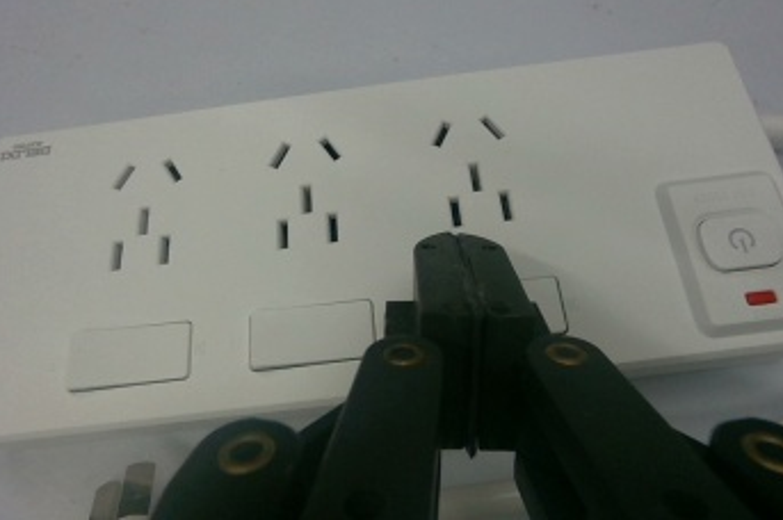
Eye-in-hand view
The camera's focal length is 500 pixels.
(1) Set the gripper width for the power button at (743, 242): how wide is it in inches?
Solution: The power button at (743, 242) is roughly 0.7 inches across.
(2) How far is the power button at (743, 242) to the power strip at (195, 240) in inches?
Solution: The straight-line distance between the power button at (743, 242) and the power strip at (195, 240) is 5.3 inches.
